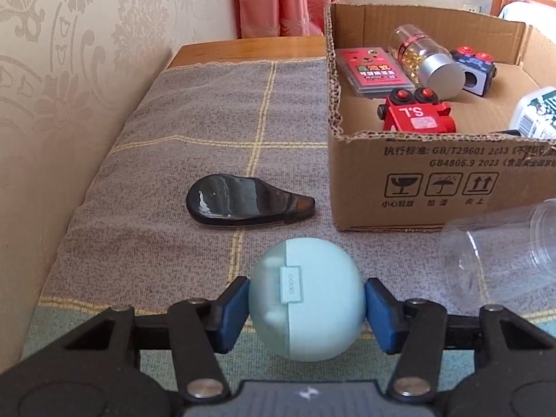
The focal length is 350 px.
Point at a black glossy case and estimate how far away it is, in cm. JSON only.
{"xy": [242, 199], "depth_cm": 23.5}
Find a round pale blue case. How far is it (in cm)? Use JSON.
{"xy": [308, 300], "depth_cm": 13.0}
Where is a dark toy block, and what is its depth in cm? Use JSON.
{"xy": [475, 67], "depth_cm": 29.7}
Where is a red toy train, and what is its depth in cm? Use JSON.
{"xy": [416, 114], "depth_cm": 23.6}
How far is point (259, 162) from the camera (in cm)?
27.3
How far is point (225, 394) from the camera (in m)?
0.059
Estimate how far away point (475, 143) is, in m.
0.167
